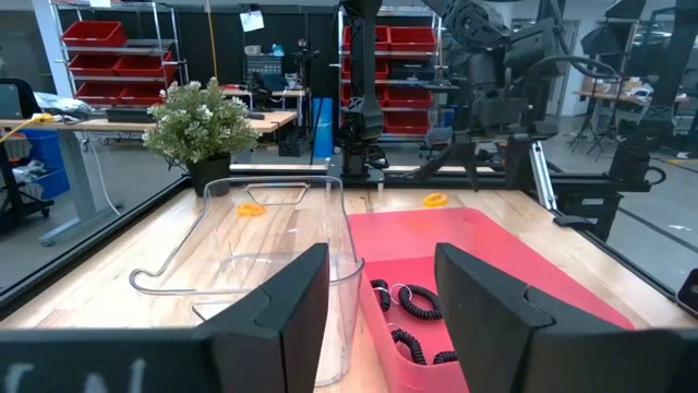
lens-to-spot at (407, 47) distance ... 352.1 cm
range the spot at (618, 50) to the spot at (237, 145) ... 431.0 cm
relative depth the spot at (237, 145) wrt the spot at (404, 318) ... 31.0 cm
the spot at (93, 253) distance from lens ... 49.4 cm
